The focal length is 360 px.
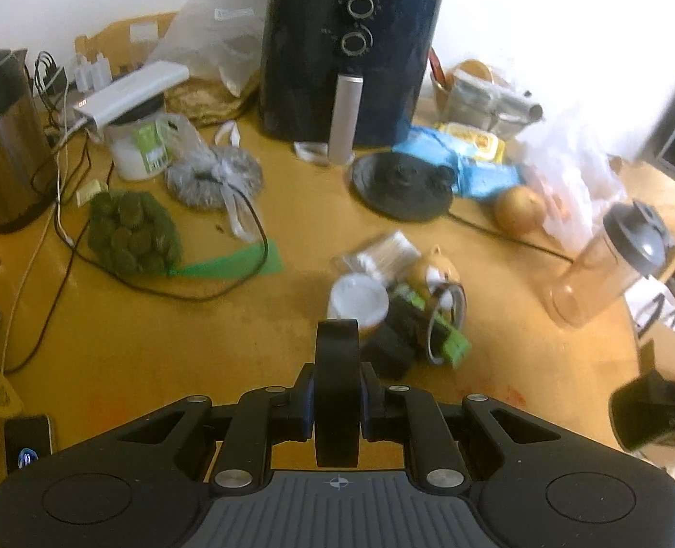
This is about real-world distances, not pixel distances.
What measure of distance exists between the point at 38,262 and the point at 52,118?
1.224ft

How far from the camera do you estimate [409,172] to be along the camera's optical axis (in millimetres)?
487

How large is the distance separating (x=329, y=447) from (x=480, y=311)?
34.6 centimetres

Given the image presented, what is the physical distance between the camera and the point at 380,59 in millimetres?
421

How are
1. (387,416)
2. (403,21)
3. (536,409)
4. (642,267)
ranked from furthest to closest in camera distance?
(403,21), (536,409), (642,267), (387,416)

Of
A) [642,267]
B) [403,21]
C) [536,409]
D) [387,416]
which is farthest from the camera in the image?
[403,21]

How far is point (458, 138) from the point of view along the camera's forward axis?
56.9 centimetres

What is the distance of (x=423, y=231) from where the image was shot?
0.474 meters

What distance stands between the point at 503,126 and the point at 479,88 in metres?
0.105

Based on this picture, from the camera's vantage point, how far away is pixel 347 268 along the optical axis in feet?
1.322

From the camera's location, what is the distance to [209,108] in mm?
567

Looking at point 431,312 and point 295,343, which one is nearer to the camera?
point 431,312

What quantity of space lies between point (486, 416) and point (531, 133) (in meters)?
0.669

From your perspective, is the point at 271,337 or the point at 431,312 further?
the point at 271,337

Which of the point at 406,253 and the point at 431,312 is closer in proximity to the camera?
the point at 431,312

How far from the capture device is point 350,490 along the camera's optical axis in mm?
56

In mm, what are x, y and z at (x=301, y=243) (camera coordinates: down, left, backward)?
(-37, 43, -432)

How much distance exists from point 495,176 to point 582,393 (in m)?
0.347

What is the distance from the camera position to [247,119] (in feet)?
1.917

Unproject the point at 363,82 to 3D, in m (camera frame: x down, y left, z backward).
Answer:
(-0.268, -0.036, -0.447)

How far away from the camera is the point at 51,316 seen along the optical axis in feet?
1.057

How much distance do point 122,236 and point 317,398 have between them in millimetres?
348

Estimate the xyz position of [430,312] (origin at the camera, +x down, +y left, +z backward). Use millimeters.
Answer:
(34, -82, -310)
